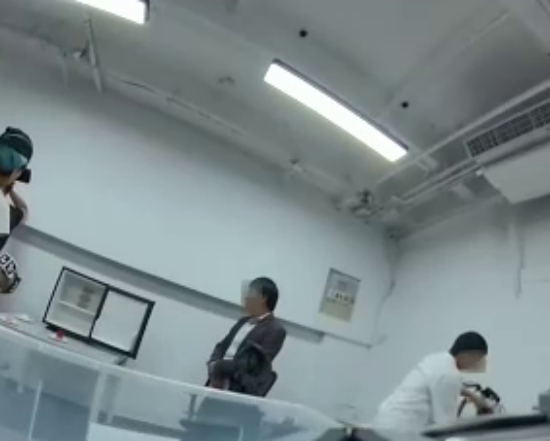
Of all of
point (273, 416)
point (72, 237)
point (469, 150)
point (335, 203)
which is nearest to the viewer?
point (273, 416)

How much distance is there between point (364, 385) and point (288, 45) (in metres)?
3.529

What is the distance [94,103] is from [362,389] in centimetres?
437.2

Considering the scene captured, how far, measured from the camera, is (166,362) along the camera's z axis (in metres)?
2.589

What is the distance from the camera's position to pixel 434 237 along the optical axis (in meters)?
3.085

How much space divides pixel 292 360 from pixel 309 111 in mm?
2557

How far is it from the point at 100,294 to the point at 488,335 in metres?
3.198

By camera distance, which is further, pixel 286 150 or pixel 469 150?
pixel 286 150

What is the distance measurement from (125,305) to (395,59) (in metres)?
2.791

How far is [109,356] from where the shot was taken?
1.908m

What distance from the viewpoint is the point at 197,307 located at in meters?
2.832

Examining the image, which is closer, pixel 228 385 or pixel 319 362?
pixel 228 385

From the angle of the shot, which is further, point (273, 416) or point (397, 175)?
point (397, 175)

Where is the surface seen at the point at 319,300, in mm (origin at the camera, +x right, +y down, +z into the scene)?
(486, 887, 3162)

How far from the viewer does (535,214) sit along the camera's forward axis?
1.994 metres

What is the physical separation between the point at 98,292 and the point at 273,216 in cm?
185.3

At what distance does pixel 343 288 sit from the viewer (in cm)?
329.1

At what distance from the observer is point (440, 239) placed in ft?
9.776

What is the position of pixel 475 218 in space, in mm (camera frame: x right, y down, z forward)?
(2072, -95, 2642)

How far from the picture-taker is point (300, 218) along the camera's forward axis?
3381 millimetres

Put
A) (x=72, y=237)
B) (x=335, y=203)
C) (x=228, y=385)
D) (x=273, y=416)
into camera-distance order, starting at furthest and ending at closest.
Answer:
1. (x=335, y=203)
2. (x=72, y=237)
3. (x=228, y=385)
4. (x=273, y=416)

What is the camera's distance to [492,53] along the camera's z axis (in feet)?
5.521

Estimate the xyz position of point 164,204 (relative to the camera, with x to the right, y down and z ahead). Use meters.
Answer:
(-1.103, -0.172, 2.981)
